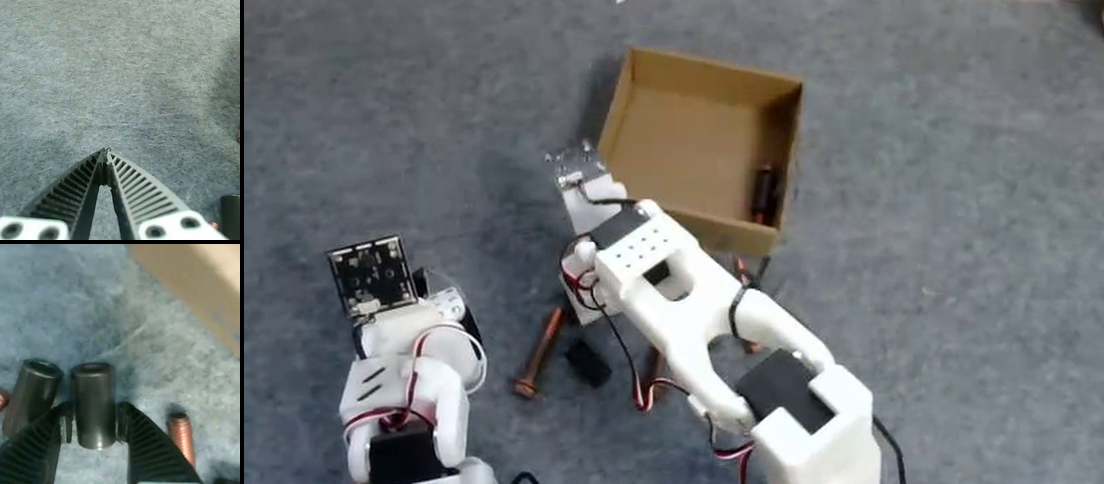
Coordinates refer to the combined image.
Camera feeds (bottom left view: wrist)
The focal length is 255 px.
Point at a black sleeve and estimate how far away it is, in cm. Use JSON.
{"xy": [92, 393], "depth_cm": 10.5}
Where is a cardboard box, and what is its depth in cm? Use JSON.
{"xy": [198, 288], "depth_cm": 7.5}
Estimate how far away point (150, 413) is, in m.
0.122
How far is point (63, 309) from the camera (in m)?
0.112
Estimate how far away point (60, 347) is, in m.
0.116
